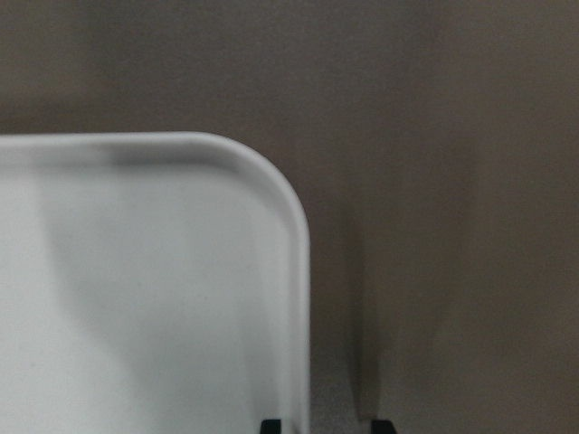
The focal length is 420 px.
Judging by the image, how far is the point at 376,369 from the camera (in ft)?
0.50

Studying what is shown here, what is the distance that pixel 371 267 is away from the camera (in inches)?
5.62

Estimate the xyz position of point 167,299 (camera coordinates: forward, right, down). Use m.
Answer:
(0.137, -0.040, 0.028)

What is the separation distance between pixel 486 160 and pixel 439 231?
27 millimetres

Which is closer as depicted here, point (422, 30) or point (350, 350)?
point (422, 30)

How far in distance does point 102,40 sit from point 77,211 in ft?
0.17

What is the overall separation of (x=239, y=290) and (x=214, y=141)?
0.161 ft

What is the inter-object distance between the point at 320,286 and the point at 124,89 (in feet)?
0.29

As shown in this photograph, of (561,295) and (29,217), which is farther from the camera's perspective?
(561,295)

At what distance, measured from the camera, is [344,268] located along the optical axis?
14.2 centimetres

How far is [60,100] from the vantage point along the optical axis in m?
0.12

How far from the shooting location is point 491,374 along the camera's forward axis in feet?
0.51

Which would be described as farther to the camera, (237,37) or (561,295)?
(561,295)

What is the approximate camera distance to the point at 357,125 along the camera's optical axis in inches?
5.19

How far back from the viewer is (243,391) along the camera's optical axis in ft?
0.47

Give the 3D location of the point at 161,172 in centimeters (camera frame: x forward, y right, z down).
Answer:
(13.0, -4.0, -1.3)

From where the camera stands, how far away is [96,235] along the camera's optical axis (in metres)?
0.13

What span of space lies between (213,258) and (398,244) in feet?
0.20

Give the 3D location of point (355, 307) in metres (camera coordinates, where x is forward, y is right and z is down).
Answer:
(0.146, 0.023, 0.032)

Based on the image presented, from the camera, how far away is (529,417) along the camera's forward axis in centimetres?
16.1

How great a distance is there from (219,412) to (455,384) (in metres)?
0.09
